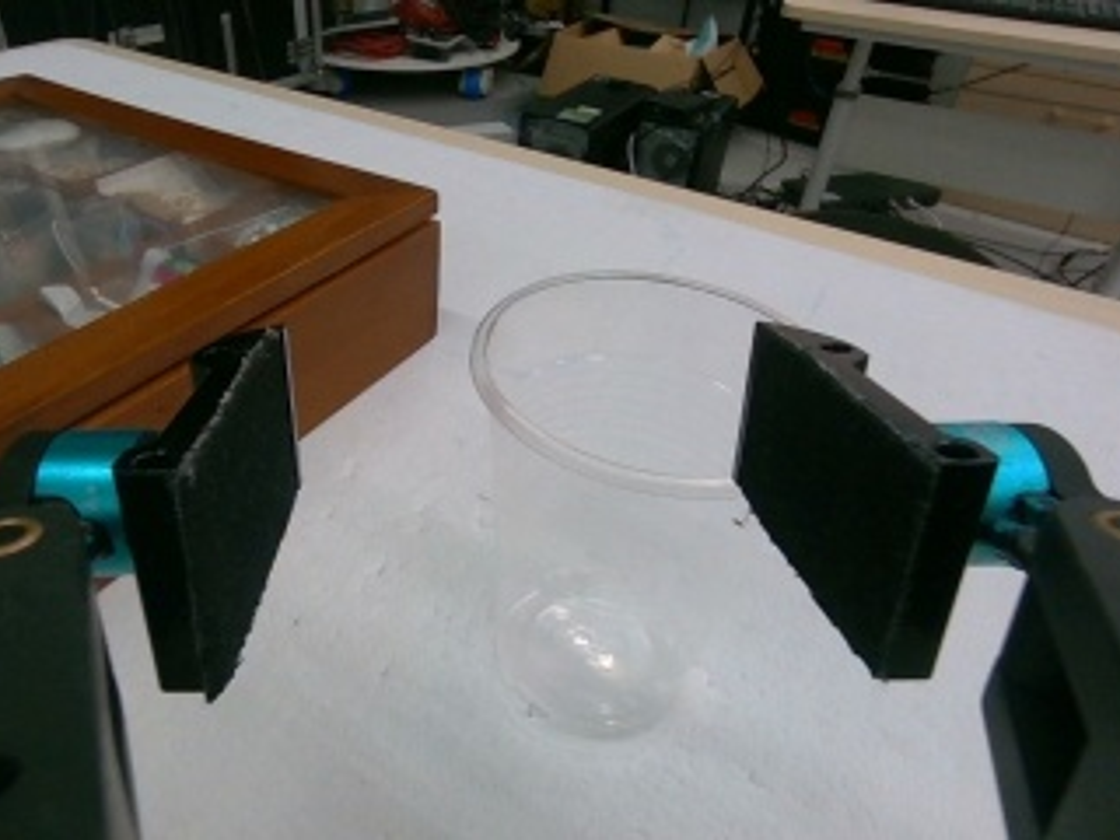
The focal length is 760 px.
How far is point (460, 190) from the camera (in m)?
0.438
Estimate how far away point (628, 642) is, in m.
0.153
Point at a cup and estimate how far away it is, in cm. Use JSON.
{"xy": [610, 351], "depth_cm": 17.9}
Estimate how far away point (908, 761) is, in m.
0.179
